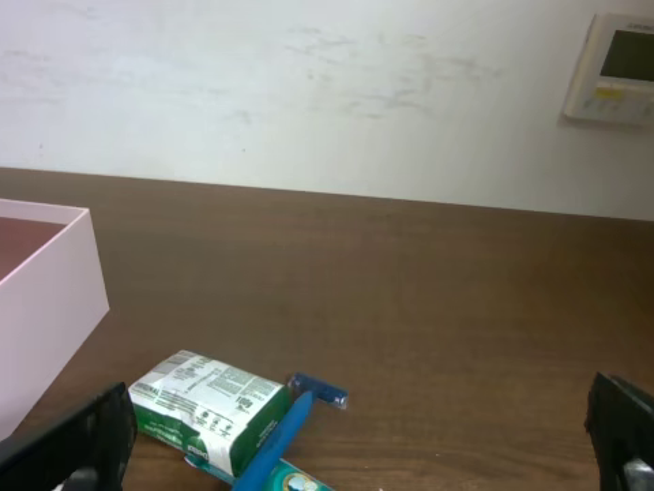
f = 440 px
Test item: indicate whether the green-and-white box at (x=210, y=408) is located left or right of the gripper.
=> I'm going with left.
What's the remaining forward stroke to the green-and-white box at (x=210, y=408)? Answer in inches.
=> 4.5 in or so.
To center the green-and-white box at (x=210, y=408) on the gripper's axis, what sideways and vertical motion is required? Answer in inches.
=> Shift 3.0 in left and 4.6 in down.
